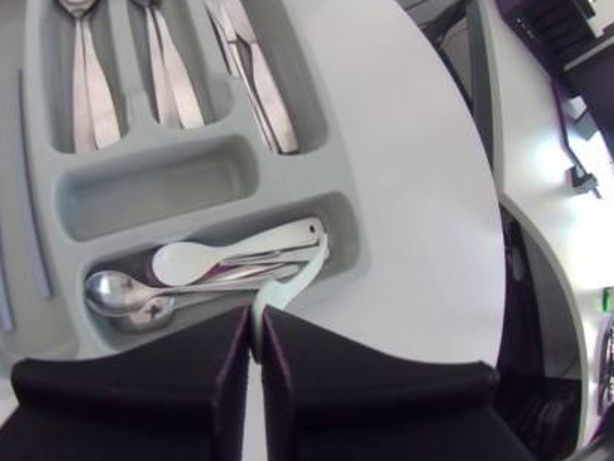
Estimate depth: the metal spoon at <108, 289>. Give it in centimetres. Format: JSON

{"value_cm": 17.1}

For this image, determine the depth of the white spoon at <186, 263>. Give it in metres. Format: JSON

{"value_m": 0.204}

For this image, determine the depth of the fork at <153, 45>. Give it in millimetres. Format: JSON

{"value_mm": 217}

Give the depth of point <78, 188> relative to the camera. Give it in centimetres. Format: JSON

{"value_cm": 17.0}

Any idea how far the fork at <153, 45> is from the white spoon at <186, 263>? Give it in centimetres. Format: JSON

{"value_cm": 17.1}

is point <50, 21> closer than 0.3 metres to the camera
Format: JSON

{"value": true}

